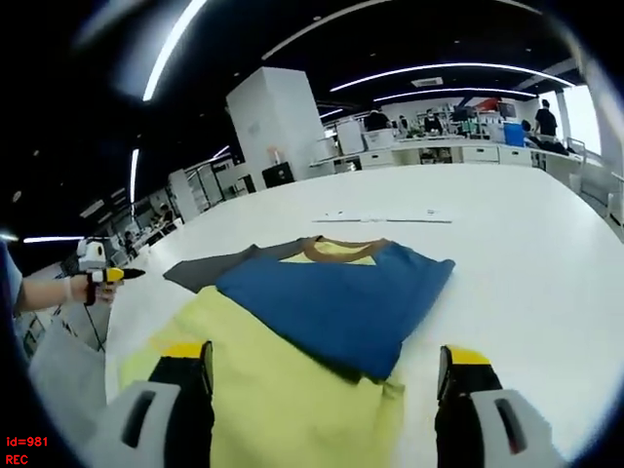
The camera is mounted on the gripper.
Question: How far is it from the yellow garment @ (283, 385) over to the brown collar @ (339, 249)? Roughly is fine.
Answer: 21 cm

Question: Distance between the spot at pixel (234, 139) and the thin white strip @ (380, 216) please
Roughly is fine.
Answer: 365 cm

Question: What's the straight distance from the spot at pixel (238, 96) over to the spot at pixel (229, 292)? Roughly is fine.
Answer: 342 cm

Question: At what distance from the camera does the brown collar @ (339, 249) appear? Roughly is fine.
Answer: 31 cm

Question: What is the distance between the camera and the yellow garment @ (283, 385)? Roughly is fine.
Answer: 14 cm

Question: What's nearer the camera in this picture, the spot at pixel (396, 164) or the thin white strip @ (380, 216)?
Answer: the thin white strip @ (380, 216)

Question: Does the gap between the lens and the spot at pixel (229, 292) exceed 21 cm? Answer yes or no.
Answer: yes

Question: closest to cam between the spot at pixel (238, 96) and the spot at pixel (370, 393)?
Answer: the spot at pixel (370, 393)

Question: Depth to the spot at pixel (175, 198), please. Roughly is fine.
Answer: 464 cm

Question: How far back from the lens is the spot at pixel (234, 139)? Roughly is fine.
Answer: 302 cm

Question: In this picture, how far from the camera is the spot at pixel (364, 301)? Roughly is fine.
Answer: 19 cm

